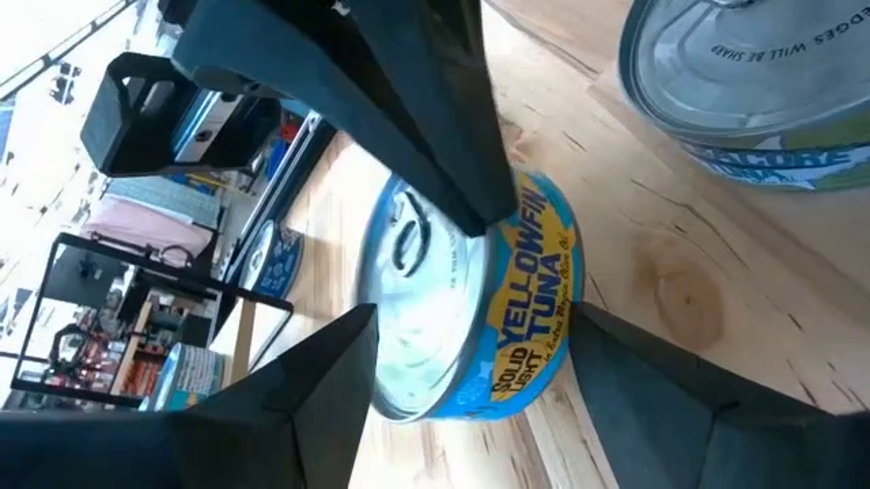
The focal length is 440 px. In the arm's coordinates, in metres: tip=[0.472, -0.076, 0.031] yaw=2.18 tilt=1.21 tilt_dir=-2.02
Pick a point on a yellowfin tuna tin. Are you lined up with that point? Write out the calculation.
Yellowfin tuna tin: pixel (468, 306)
Spot straight below the gripper: (478, 325)
Gap right in the picture ≈ 0.011 m (as if seen from straight overhead; perspective puts the point's pixel left of the landing spot)
Gap up in the picture ≈ -0.003 m
Picture right, in the arm's axes = (cos(yaw), sin(yaw)) = (cos(2.18), sin(2.18)) = (-0.572, 0.820)
Picture up, in the arm's axes = (-sin(yaw), cos(yaw)) = (-0.820, -0.572)
Move = gap right * picture right + gap up * picture up = 0.011 * (-0.572, 0.820) + (-0.003) * (-0.820, -0.572) = (-0.004, 0.011) m
Target = tip + move = (0.472, -0.076) + (-0.004, 0.011) = (0.468, -0.065) m
Distance to move = sqrt((-0.004)^2 + 0.011^2) = 0.012 m
Lined up (within 0.02 m)? 0.012 < 0.02, so yes
